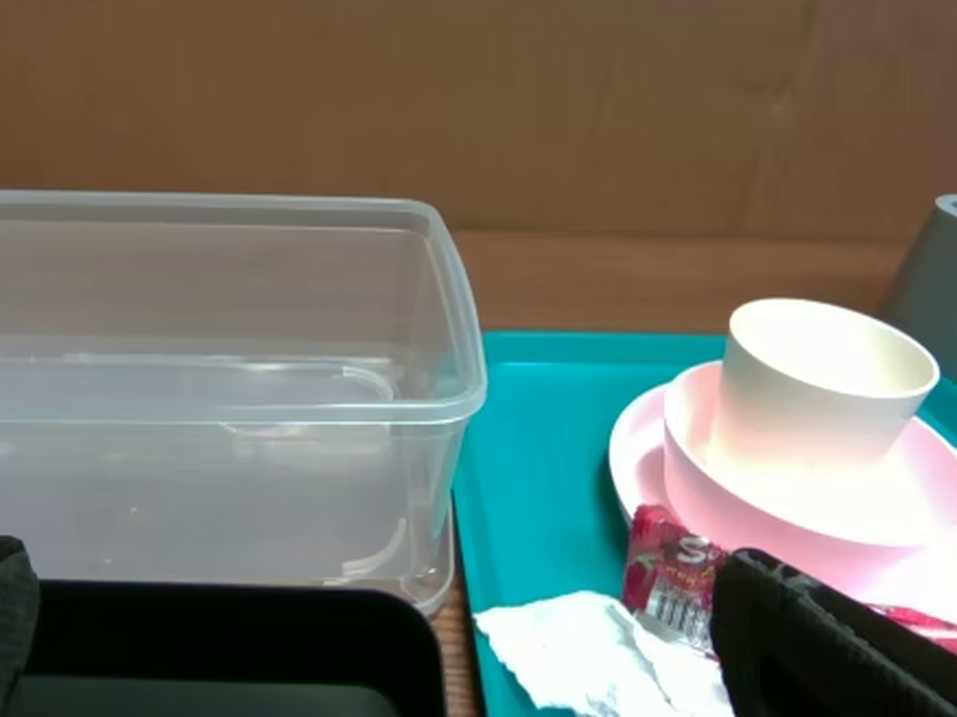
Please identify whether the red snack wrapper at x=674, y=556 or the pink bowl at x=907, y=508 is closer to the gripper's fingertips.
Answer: red snack wrapper
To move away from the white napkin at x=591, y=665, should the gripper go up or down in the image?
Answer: up
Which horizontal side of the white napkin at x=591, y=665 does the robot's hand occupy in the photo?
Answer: left
